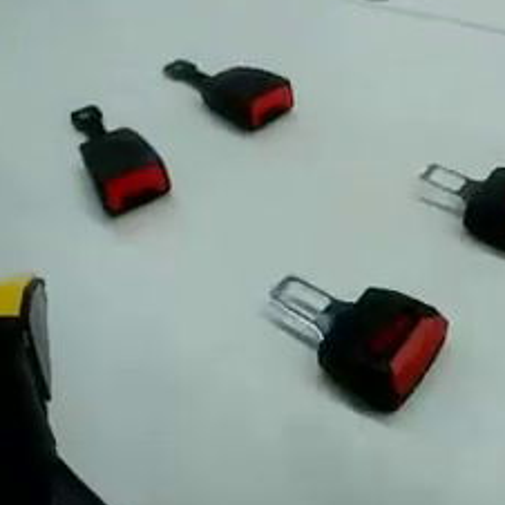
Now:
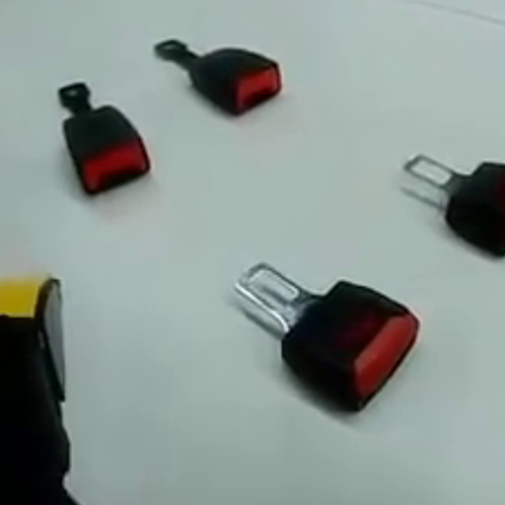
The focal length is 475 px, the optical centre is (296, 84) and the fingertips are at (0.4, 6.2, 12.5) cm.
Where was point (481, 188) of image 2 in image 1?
[496, 193]
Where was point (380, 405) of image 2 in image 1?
[416, 404]
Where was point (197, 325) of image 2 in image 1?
[230, 337]
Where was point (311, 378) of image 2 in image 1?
[348, 382]
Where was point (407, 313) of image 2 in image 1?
[437, 315]
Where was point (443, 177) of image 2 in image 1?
[458, 184]
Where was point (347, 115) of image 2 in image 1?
[359, 128]
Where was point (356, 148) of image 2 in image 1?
[369, 159]
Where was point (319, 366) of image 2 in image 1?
[356, 369]
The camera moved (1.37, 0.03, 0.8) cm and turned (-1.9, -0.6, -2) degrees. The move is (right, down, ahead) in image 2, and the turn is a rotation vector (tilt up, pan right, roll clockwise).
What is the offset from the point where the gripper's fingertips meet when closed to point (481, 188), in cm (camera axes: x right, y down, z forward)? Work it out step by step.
Same point in image 1: (496, 193)
Lens distortion: too large to triangulate
Estimated depth: about 25.7 cm
Right of the camera: about 10.8 cm
Down from the camera: about 6.1 cm
Offset = (right, down, depth) - fingertips = (10.8, 6.1, 25.7) - (0.4, 6.2, 12.5) = (10.4, -0.1, 13.2) cm
Between the fingers? no
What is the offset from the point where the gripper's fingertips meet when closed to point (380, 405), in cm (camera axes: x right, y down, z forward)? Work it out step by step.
Same point in image 1: (416, 404)
Lens distortion: too large to triangulate
Estimated depth: about 17.3 cm
Right of the camera: about 3.7 cm
Down from the camera: about 14.3 cm
Offset = (right, down, depth) - fingertips = (3.7, 14.3, 17.3) - (0.4, 6.2, 12.5) = (3.3, 8.1, 4.8) cm
Between the fingers? no
